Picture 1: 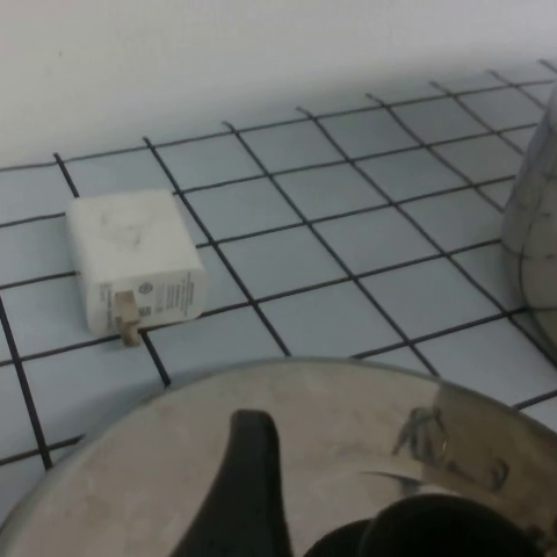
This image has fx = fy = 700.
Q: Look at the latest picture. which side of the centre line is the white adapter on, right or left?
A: Left.
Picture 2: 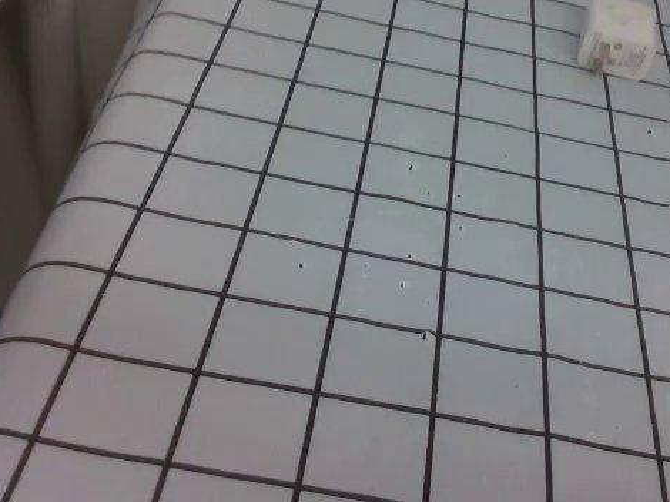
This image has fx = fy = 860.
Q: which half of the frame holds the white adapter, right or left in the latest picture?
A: Right.
